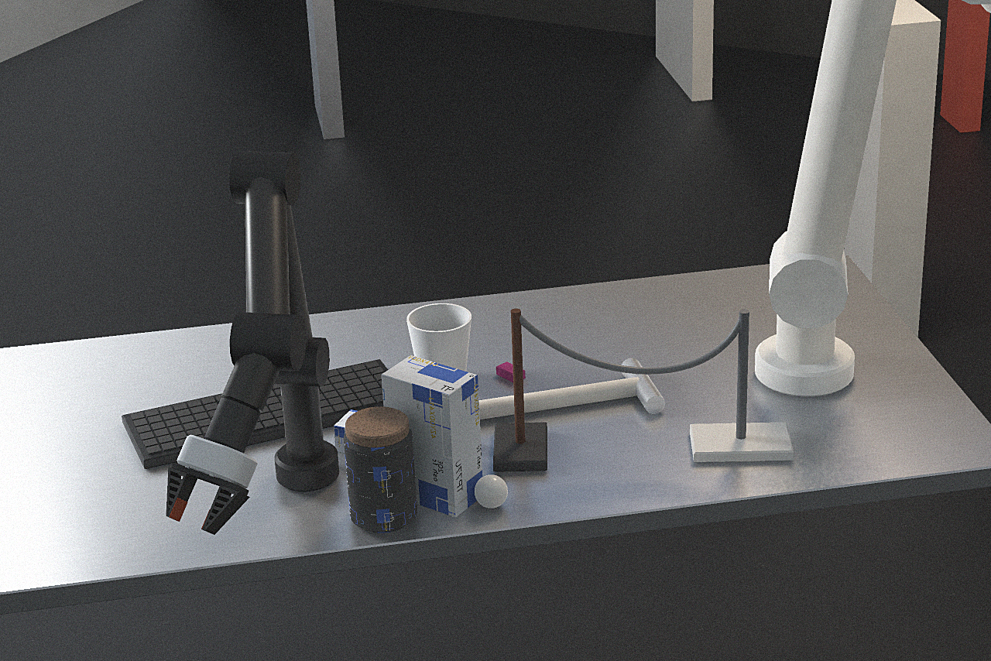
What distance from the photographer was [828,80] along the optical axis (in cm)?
228.3

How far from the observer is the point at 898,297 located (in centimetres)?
379.4

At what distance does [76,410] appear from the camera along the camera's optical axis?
248.5 centimetres

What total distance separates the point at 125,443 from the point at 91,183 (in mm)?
2556

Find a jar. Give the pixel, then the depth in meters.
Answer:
[380,469], 2.145 meters

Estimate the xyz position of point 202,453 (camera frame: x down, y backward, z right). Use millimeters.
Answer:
(125, -1892, -297)

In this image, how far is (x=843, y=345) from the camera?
2.49 metres

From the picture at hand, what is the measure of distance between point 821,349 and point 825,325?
34mm

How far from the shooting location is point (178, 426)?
2.40 m

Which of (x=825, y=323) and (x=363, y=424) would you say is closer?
(x=363, y=424)

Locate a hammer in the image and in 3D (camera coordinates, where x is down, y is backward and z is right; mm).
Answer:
(581, 395), at (85, -2432, 112)

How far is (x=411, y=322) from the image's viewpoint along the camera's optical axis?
8.153 feet

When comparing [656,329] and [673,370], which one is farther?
[656,329]

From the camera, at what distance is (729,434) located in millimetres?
2335

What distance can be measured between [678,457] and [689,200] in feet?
7.68

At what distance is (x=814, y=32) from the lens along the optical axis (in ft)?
18.01

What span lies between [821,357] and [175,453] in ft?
2.77

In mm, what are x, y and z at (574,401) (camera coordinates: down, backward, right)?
(92, -2432, 102)

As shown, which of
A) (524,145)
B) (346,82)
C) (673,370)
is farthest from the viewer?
(346,82)
